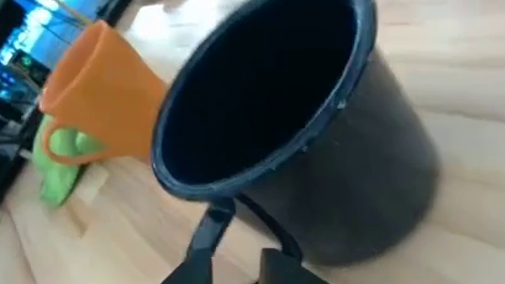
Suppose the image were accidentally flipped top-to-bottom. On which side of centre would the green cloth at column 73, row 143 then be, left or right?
Left
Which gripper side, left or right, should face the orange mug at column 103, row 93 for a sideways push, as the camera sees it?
Left
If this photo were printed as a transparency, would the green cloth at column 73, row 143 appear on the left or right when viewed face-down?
Right
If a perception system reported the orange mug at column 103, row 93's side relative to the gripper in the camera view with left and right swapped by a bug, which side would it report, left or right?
Right
